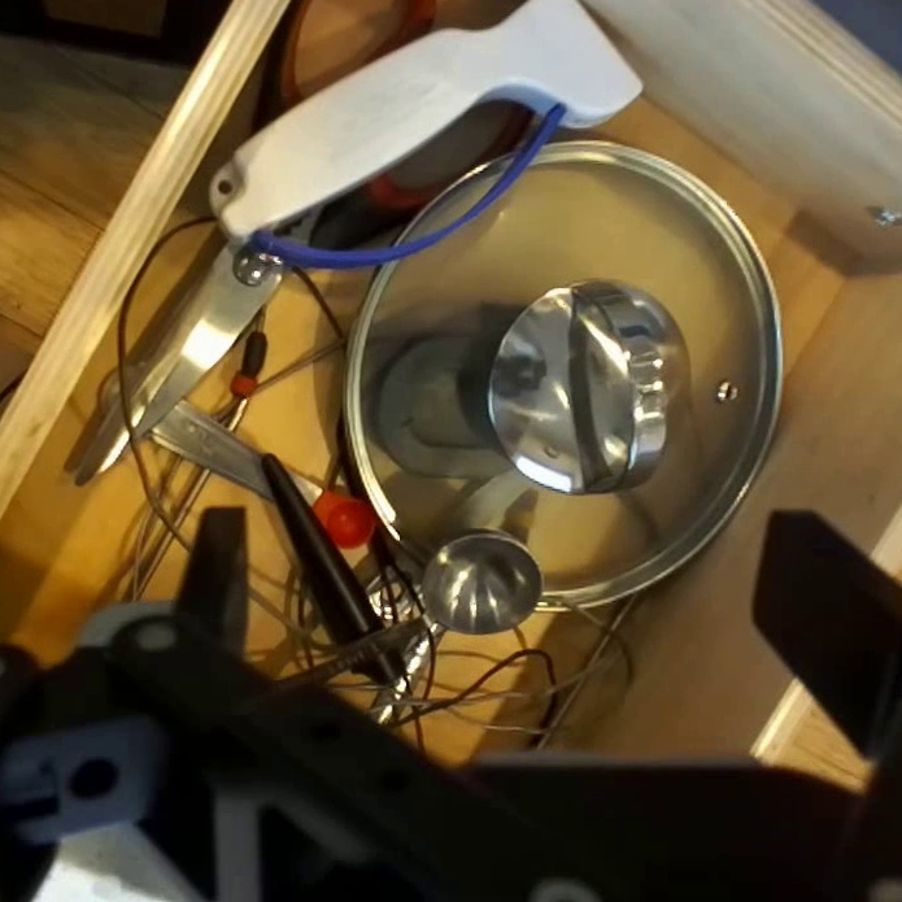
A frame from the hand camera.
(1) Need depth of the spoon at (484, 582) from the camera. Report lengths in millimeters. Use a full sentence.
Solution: The spoon at (484, 582) lies at roughly 333 millimetres from the camera.
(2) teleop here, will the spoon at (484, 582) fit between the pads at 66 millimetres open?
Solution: yep
